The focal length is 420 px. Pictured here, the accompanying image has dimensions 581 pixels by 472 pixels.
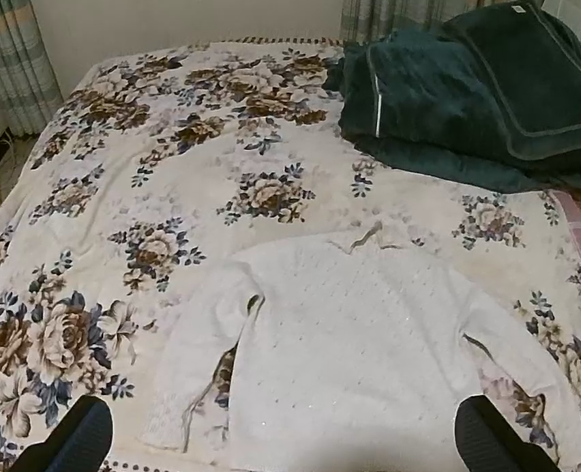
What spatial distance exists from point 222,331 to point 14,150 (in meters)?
1.79

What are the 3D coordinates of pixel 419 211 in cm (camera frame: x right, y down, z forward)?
(26.6, -5.4, 84.2)

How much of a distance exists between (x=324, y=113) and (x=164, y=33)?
92.9 cm

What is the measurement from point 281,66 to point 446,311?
0.91 meters

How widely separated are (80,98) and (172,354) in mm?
998

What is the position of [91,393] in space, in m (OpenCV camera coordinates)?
(-0.319, 0.247, 0.581)

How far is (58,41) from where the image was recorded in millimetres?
1530

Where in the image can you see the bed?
(114, 223)

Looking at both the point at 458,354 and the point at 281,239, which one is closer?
the point at 458,354

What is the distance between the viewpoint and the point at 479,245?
0.79m

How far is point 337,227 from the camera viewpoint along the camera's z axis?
0.81 meters

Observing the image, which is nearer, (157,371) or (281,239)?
(157,371)

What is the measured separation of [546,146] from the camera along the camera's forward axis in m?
0.79

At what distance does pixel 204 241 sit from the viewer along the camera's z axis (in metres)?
0.79

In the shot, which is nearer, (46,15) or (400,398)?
(400,398)

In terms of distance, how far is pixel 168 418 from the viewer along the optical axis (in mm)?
559

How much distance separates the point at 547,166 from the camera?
837mm

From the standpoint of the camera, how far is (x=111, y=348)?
637mm

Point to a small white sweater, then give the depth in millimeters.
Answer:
(346, 352), 637 millimeters
